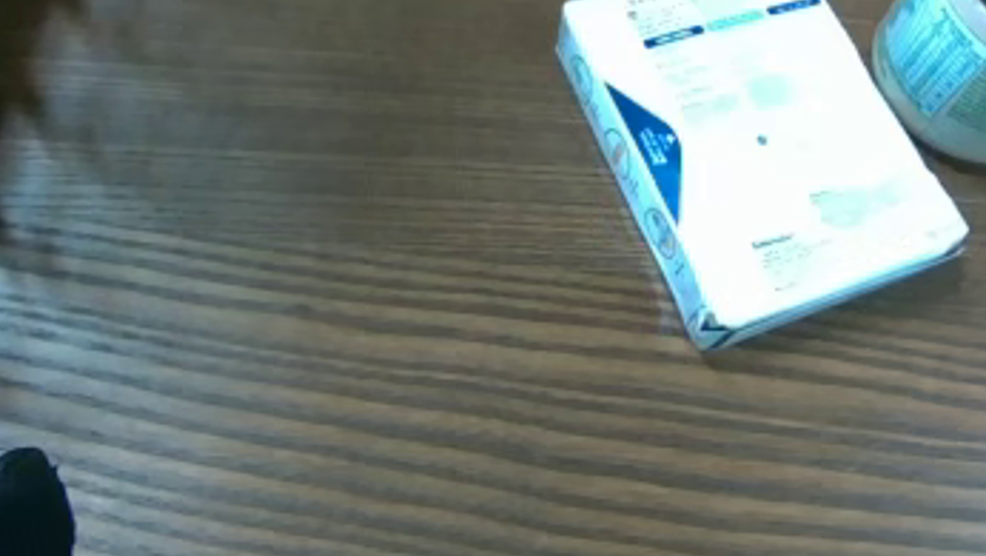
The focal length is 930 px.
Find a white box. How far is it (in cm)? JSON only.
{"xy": [790, 206], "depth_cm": 25.3}
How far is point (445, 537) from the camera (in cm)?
22.7
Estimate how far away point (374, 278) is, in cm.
25.6
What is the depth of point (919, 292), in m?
0.271
